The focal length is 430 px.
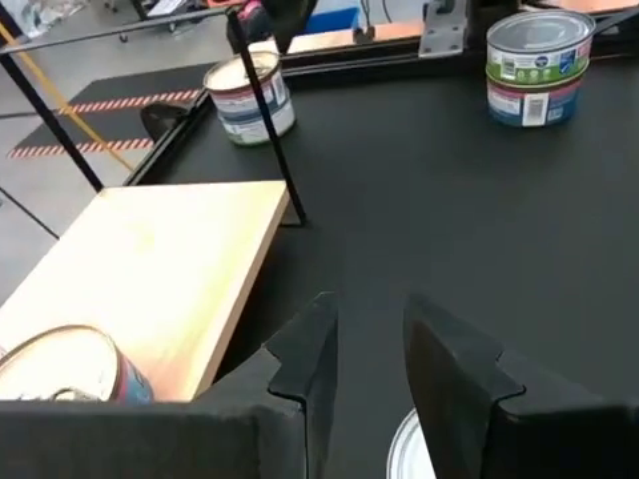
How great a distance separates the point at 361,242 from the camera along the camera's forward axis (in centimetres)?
34.8

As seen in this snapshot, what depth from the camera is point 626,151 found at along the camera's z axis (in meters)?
0.348

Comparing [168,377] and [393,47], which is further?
[393,47]

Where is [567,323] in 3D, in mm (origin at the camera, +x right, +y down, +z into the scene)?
(151, 51, 257)

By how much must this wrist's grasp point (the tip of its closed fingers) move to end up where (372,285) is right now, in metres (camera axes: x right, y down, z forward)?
(0.026, 0.013, 0.205)

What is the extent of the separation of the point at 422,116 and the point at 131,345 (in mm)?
354

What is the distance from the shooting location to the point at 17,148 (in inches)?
114.45

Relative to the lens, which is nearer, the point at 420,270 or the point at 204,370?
the point at 204,370

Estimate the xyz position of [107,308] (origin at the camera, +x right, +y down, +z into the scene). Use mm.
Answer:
(-147, 47, 300)

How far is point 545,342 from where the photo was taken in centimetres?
25.2

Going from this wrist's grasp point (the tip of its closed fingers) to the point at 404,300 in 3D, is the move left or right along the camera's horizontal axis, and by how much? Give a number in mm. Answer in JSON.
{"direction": "right", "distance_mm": 47}

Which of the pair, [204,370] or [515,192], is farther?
[515,192]

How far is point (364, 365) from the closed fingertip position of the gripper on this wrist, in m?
0.173

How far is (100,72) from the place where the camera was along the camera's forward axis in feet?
11.912

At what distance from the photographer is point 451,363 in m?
0.070

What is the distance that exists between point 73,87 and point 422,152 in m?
3.904

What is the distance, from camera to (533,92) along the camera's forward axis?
37.2 cm

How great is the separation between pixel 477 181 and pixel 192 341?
0.261 meters

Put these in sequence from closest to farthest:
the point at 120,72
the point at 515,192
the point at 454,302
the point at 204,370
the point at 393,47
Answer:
1. the point at 204,370
2. the point at 454,302
3. the point at 515,192
4. the point at 393,47
5. the point at 120,72

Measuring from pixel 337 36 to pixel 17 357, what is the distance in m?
0.601

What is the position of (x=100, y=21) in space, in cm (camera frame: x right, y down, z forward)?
(-220.6, -219.5, 437.3)

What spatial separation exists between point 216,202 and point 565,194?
10.90 inches

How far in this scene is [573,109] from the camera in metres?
0.392

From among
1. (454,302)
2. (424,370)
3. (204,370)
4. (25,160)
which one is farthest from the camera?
(25,160)

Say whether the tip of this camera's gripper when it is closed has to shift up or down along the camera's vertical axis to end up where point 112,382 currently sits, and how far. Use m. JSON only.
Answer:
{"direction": "down", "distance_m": 0.047}

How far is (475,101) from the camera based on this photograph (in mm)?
451

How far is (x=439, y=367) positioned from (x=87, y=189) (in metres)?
2.558
